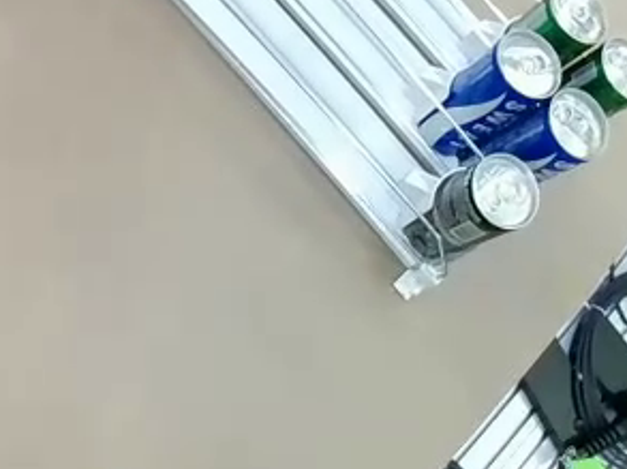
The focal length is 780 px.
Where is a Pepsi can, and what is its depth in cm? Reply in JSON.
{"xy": [508, 84], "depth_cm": 49.4}
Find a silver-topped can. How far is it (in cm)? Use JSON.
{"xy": [613, 73], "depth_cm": 52.0}
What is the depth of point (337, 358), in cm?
57.8
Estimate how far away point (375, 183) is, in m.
0.60
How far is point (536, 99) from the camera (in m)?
0.50
